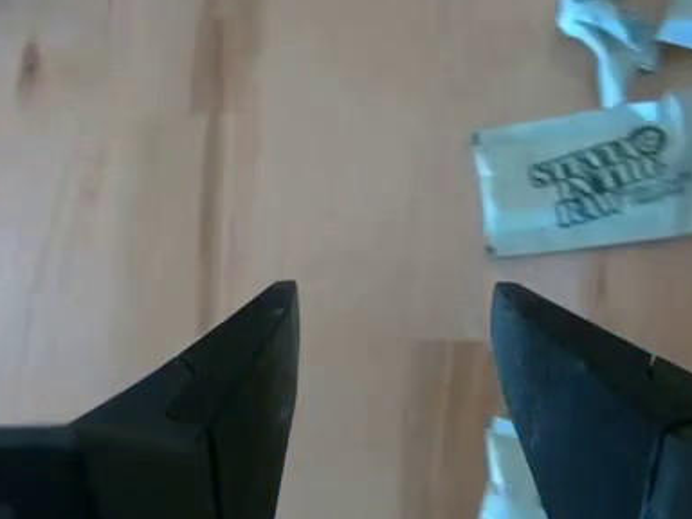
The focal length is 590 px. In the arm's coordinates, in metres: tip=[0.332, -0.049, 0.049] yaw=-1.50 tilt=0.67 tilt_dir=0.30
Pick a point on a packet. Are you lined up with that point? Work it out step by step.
Packet: pixel (600, 179)
Where the gripper would land if it went straight down: (414, 328)
Gap right in the image ≈ 0.049 m
Gap up in the image ≈ 0.035 m
Image right, in the arm's axes = (cos(yaw), sin(yaw)) = (cos(-1.50), sin(-1.50)) = (0.071, -0.997)
Image up, in the arm's axes = (-sin(yaw), cos(yaw)) = (0.997, 0.071)
Move = gap right × image right + gap up × image up = 0.049 × (0.071, -0.997) + 0.035 × (0.997, 0.071) = (0.038, -0.046) m
New position = tip + move = (0.332, -0.049) + (0.038, -0.046) = (0.370, -0.095) m
Distance to move = √(0.038² + (-0.046)²) = 0.060 m
Lined up (within 0.02 m)? 0.060 ≥ 0.02, so no
